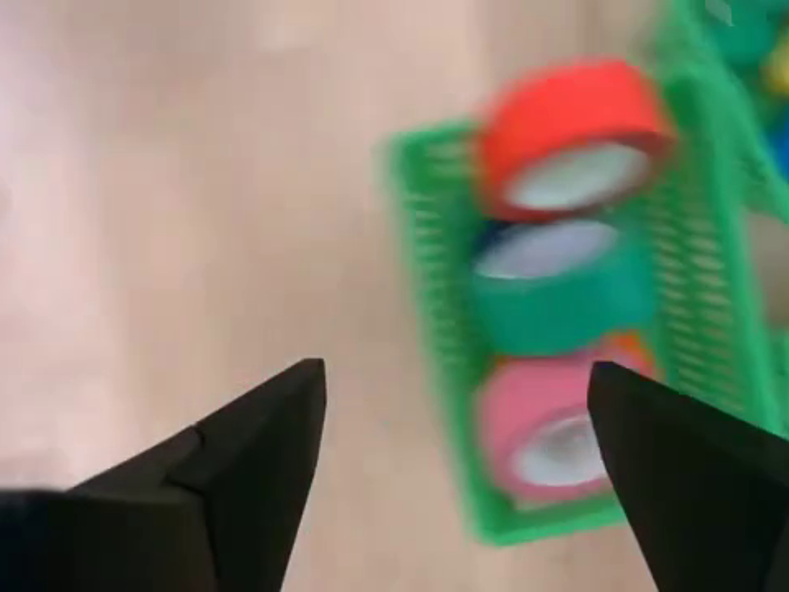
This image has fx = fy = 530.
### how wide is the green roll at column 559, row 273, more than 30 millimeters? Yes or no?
yes

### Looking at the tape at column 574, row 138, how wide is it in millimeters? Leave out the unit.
58

